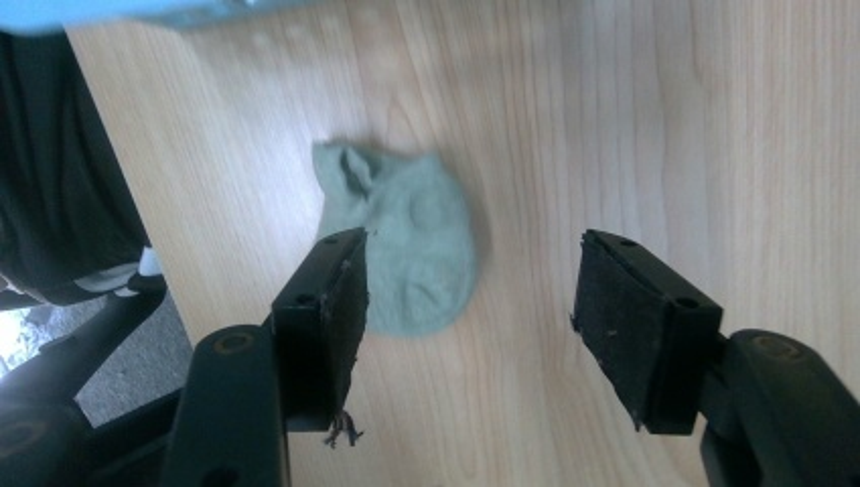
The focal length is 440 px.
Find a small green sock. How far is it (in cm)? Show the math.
Pixel: (406, 236)
Endpoints: (392, 152), (402, 336)
Size in the image = √((402 − 392)² + (336 − 152)²) = 184 px
Real size ≈ 8.0 cm
Depth = focal length × real size / size in the image = 440 × 8.0 / 184 = 19.1 cm
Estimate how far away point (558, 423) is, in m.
0.237
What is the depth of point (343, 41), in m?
0.182
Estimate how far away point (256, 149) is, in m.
0.194
